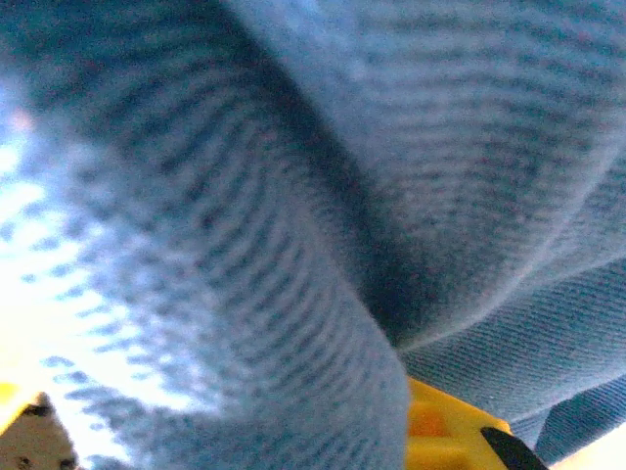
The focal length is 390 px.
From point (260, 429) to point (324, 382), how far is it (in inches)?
0.43

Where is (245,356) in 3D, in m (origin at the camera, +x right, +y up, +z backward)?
(-0.009, -0.015, -0.048)

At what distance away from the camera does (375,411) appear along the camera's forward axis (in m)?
0.060

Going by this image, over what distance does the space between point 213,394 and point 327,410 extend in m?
0.017

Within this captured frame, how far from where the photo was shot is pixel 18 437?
17.9 centimetres

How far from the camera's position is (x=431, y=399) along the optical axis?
0.230 feet

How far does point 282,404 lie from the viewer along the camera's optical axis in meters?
0.052

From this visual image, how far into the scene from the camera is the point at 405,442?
0.058 m

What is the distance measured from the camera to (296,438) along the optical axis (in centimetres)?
5.4

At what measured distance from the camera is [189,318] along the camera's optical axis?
0.047 meters

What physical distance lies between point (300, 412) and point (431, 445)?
0.022m

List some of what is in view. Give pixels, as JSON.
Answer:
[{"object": "cloth", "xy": [323, 196]}]

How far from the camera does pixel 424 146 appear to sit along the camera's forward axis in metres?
0.053

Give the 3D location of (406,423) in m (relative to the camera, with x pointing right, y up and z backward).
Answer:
(0.015, -0.031, -0.063)
